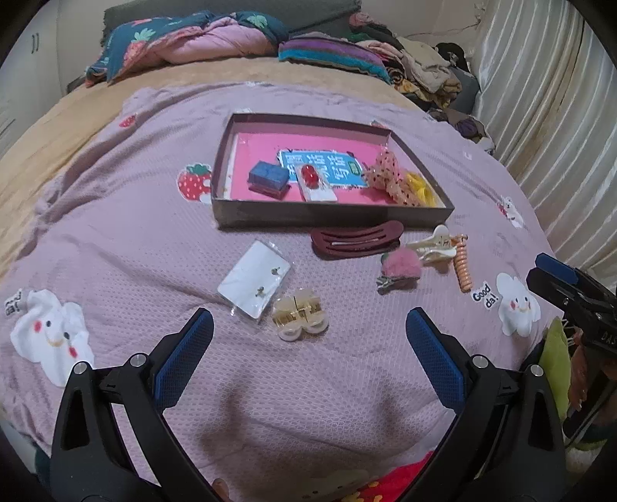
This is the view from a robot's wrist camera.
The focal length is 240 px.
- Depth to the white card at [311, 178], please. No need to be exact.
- 28 centimeters.
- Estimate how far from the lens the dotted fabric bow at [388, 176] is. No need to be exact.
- 30 centimeters.
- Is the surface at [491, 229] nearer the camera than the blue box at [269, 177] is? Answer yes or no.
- No.
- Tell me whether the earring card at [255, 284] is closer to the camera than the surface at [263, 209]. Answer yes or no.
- Yes.
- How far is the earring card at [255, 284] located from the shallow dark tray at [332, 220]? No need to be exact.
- 11 centimeters.
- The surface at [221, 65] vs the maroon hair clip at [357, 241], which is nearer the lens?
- The maroon hair clip at [357, 241].
